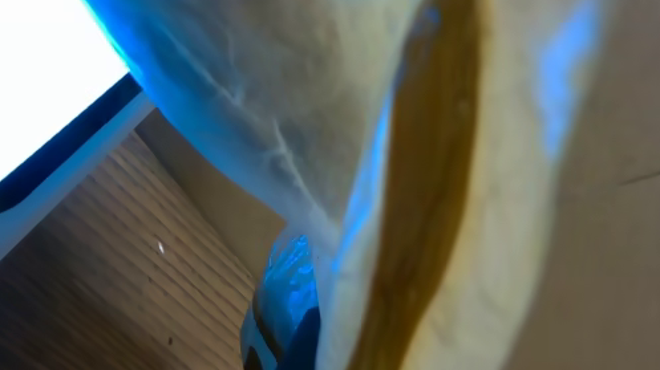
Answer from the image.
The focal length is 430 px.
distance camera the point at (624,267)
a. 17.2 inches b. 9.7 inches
b
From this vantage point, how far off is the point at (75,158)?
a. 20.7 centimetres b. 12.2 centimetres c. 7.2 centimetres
b
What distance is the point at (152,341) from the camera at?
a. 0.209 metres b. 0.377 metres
a
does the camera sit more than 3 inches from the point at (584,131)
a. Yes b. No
a
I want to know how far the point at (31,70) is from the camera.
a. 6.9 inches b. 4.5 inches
b
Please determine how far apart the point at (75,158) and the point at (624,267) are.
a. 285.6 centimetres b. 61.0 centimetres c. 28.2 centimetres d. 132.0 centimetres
c
